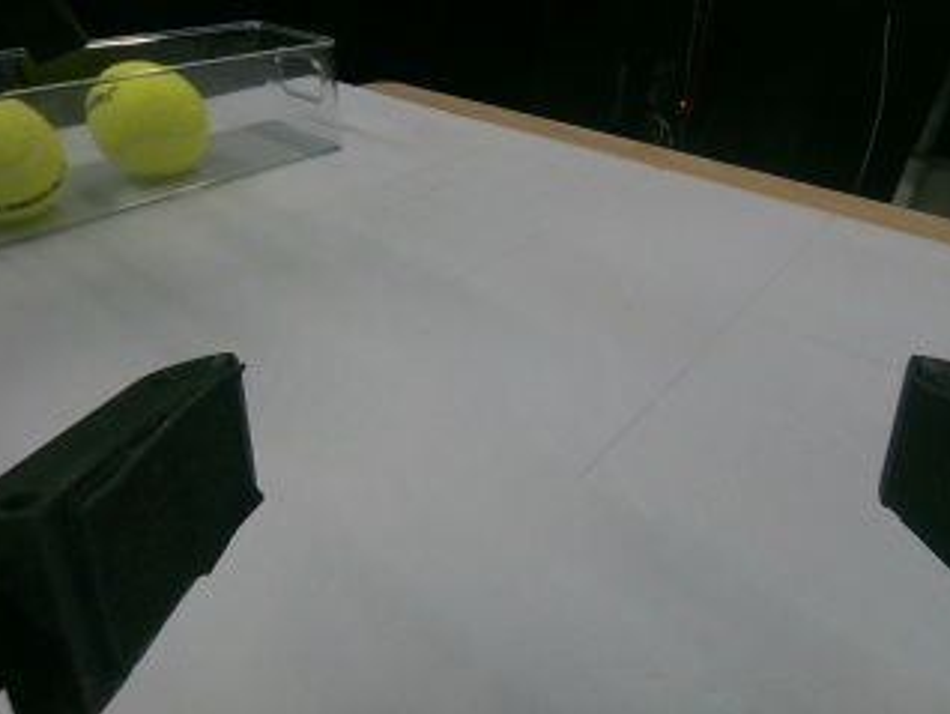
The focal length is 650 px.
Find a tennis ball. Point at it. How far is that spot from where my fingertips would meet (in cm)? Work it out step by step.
Where the fingertips would meet: at (564, 396), depth ≈ 11.2 cm
Tennis ball: at (147, 112), depth ≈ 35.8 cm
Forward = object depth - fingertip depth = 35.8 - 11.2 = 24.6 cm
Right of the fingertips ≈ -21.1 cm
Down from the fingertips ≈ -14.3 cm
Straight-line distance = √(forward² + right² + down²) = √(24.6² + (-21.1)² + (-14.3)²) = 35.4 cm
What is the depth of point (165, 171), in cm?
38.0
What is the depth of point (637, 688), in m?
0.157
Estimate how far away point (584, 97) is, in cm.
149.6
